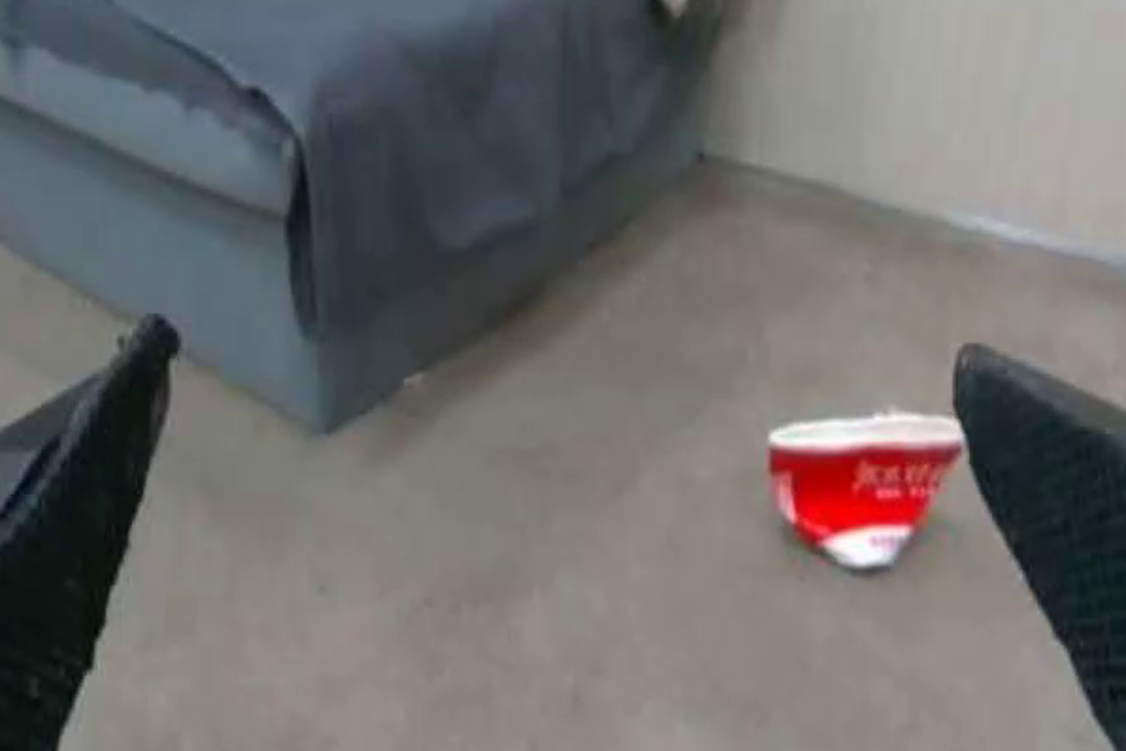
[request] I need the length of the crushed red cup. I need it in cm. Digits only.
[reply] 12.7
